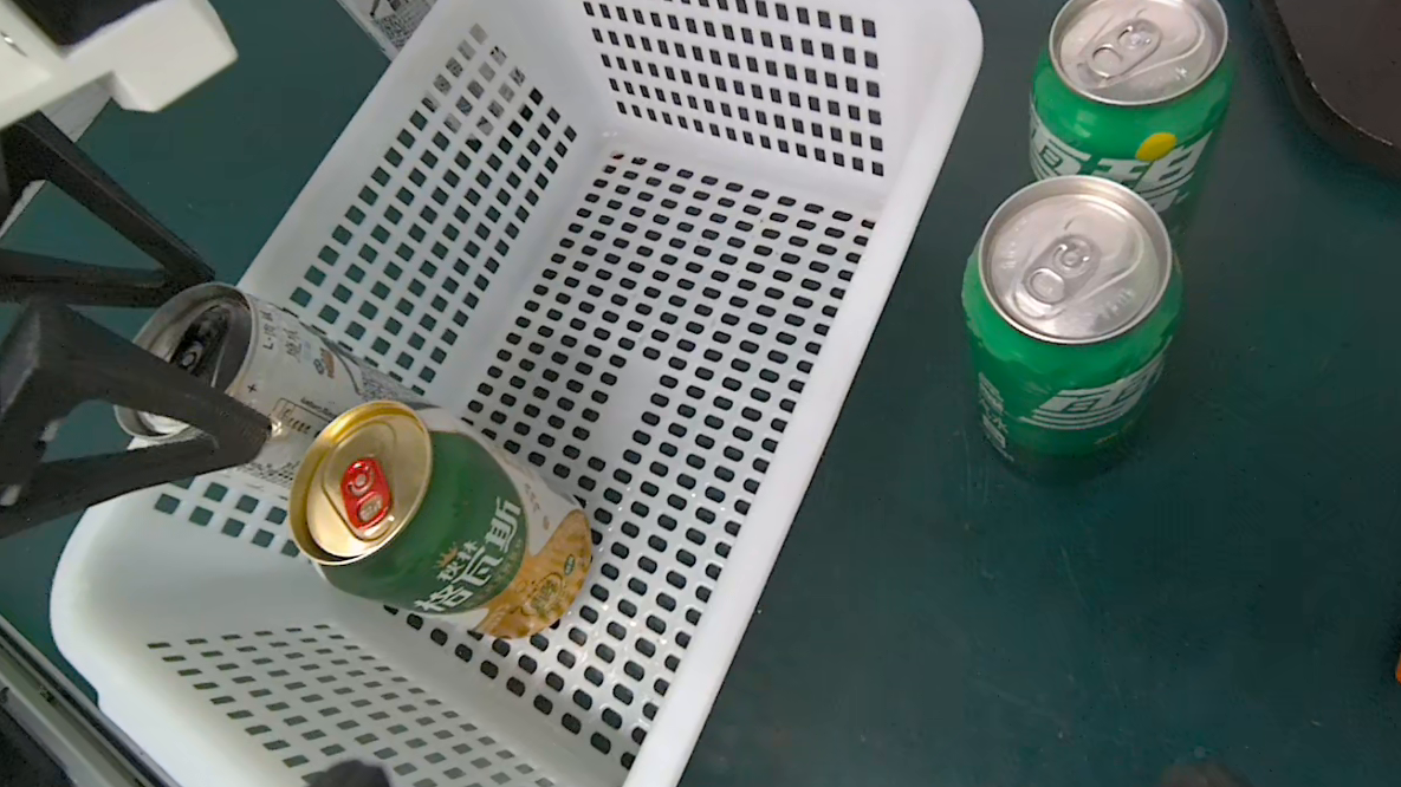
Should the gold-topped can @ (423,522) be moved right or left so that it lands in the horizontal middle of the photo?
Right
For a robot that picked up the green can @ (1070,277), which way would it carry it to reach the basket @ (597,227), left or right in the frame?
Left
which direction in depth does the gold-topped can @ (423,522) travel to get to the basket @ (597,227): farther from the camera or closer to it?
Farther
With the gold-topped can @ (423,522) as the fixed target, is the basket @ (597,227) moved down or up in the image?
Down
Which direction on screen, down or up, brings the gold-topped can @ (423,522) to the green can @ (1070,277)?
Up
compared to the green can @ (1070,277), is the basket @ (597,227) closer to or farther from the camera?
Farther
